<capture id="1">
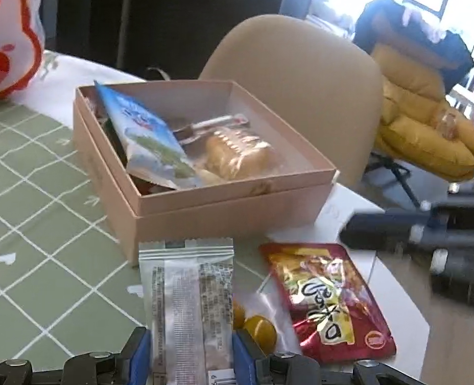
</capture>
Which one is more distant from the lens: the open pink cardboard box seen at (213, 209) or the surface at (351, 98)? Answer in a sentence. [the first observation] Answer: Measured from the camera, the farther of the open pink cardboard box seen at (213, 209) and the surface at (351, 98) is the surface at (351, 98).
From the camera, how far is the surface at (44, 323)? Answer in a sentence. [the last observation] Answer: The surface at (44, 323) lies at roughly 226 mm from the camera.
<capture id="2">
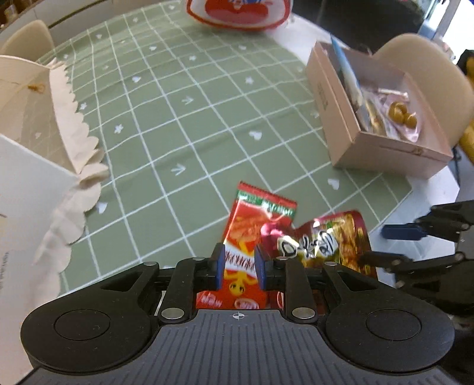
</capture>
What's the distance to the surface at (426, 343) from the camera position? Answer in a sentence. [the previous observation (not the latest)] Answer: Along the camera's viewing axis, the surface at (426, 343) is 307 mm out.
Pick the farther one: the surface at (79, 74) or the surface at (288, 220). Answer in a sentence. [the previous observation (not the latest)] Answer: For the surface at (79, 74) versus the surface at (288, 220), the deeper object is the surface at (79, 74).
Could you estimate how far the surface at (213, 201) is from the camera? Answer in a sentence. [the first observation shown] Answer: The camera sees the surface at (213, 201) at a depth of 292 mm.
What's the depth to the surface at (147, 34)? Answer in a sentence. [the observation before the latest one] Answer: The distance from the camera to the surface at (147, 34) is 2320 mm.
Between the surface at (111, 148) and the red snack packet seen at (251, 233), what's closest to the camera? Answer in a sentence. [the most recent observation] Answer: Measured from the camera, the closer of the surface at (111, 148) and the red snack packet seen at (251, 233) is the red snack packet seen at (251, 233).
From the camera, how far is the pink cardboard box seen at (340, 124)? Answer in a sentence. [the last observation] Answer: The range from the camera to the pink cardboard box seen at (340, 124) is 227 mm.
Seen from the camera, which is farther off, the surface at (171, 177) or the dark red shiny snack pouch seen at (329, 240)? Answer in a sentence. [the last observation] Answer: For the surface at (171, 177) versus the dark red shiny snack pouch seen at (329, 240), the deeper object is the surface at (171, 177).
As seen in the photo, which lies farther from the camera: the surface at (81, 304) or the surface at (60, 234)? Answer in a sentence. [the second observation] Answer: Of the two, the surface at (81, 304) and the surface at (60, 234), the farther is the surface at (60, 234).
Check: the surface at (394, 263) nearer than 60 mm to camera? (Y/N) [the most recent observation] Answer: N
